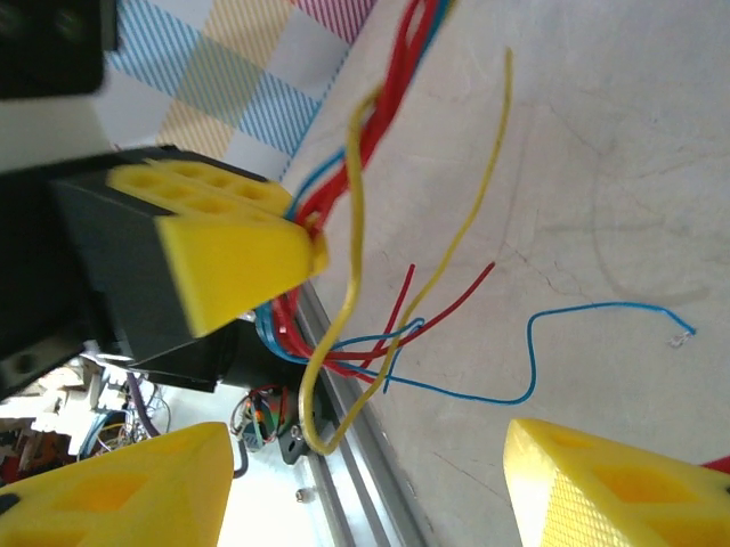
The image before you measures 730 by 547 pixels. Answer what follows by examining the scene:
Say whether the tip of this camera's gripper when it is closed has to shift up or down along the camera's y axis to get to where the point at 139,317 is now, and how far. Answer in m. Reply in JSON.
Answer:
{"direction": "up", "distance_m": 0.023}

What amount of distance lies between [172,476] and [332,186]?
7.7 cm

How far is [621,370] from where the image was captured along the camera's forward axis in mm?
197

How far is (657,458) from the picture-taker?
71 mm

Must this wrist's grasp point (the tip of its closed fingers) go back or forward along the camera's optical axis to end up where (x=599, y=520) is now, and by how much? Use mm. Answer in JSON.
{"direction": "back", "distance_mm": 35}

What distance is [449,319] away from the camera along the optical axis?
29.0 cm

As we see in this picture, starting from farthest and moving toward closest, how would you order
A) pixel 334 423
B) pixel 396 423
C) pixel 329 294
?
pixel 329 294
pixel 334 423
pixel 396 423

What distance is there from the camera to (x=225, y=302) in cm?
12.2

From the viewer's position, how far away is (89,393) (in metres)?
1.136

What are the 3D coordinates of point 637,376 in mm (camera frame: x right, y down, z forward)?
(119, 44, 191)

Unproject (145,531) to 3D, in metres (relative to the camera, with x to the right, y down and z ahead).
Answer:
(-0.029, 0.035, 0.060)

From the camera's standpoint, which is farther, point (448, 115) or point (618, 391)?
point (448, 115)

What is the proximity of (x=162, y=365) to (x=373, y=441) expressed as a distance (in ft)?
0.556

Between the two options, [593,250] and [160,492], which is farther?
[593,250]

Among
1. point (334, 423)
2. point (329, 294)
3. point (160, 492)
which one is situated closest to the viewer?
point (160, 492)

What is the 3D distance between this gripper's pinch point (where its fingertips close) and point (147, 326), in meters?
0.078

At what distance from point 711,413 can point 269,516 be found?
34.7cm

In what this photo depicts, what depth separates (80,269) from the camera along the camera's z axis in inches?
5.50

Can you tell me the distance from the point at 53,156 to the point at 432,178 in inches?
10.30

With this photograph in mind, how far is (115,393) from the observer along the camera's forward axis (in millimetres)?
1118

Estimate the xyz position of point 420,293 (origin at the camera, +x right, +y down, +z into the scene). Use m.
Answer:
(0.042, 0.013, 0.315)

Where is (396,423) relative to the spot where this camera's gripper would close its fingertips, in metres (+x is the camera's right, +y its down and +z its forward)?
(0.023, 0.064, 0.207)

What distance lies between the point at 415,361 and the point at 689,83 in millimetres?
212

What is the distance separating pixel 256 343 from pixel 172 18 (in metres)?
0.411

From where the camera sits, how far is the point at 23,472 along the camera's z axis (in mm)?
2930

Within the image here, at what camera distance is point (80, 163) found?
143 millimetres

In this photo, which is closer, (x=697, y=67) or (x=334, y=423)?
(x=697, y=67)
